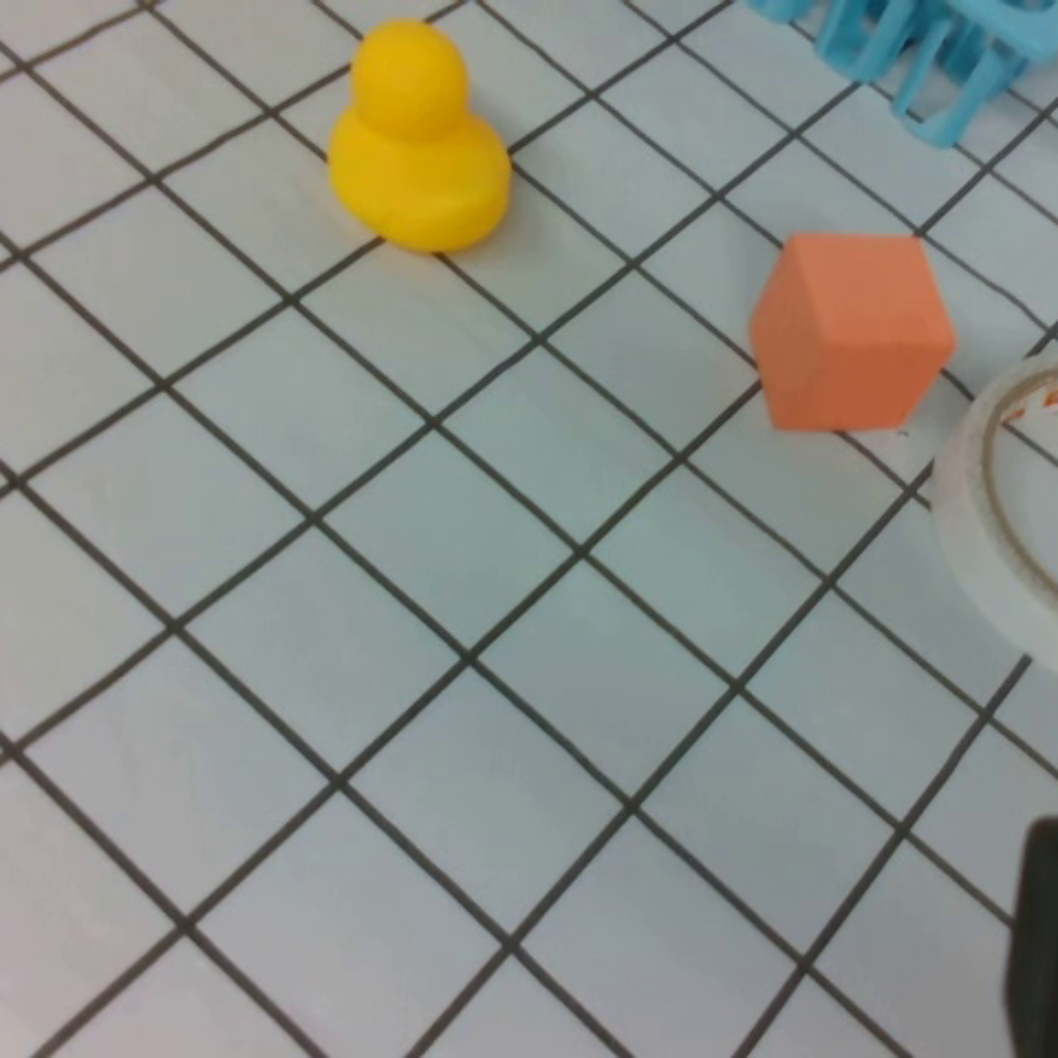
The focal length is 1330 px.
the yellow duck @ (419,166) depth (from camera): 13.3in
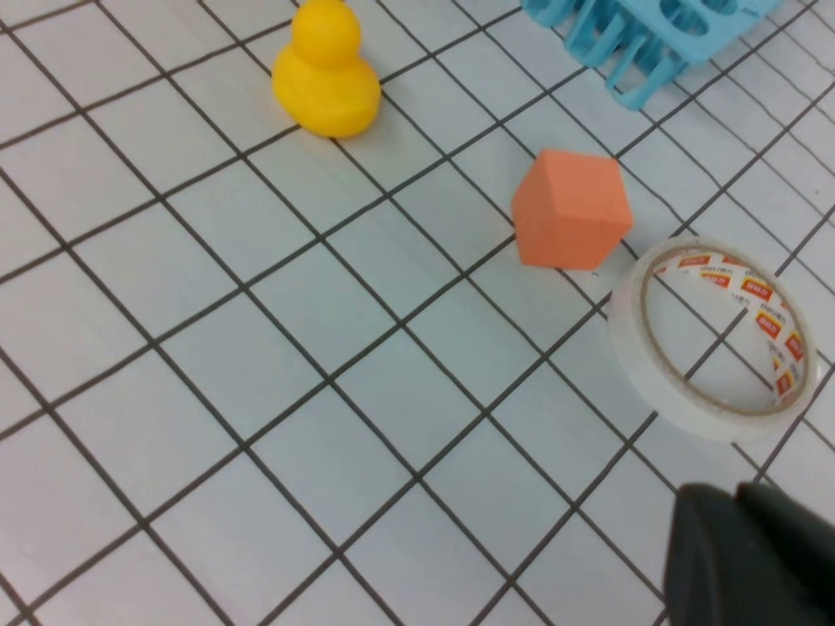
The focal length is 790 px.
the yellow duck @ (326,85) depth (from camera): 13.1in
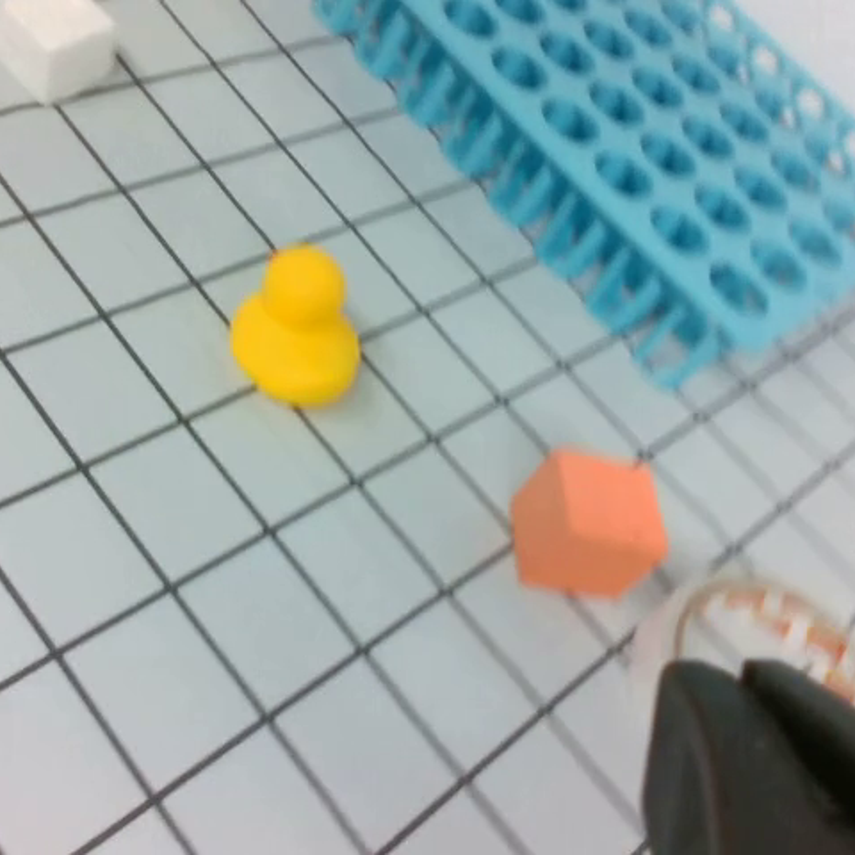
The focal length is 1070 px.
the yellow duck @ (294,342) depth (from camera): 14.5in
